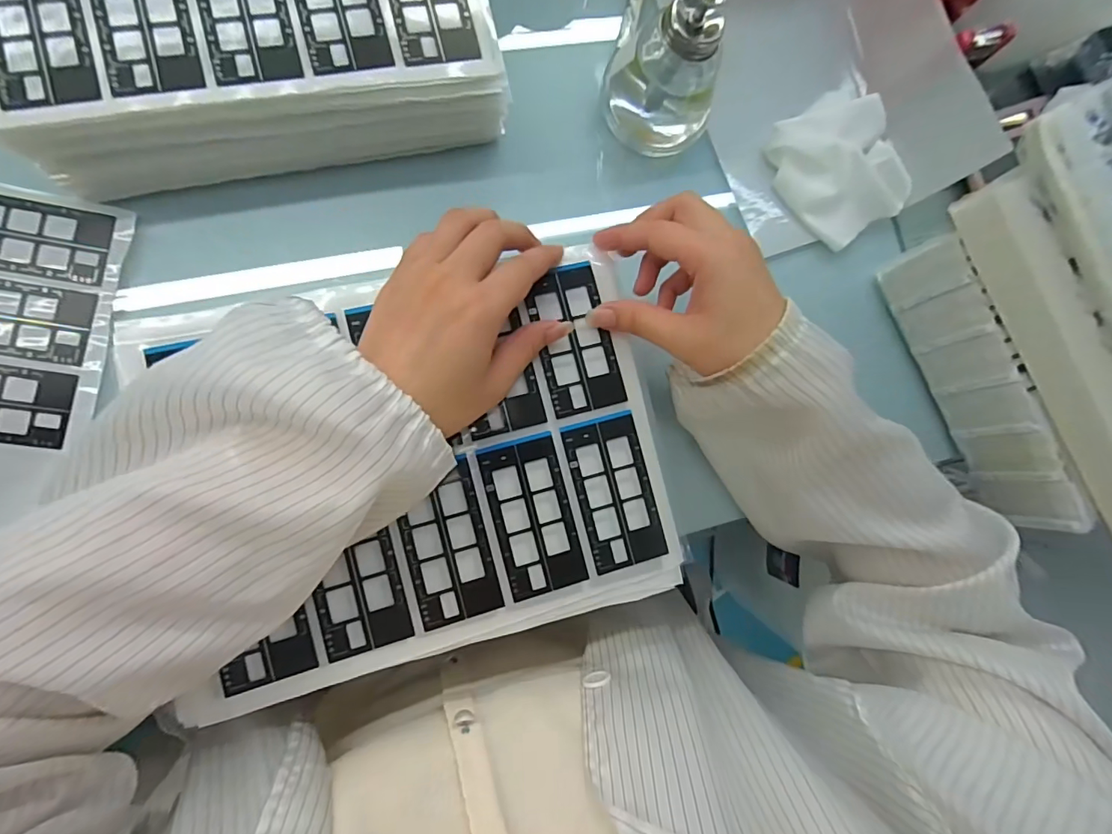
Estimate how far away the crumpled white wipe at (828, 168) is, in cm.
38.7
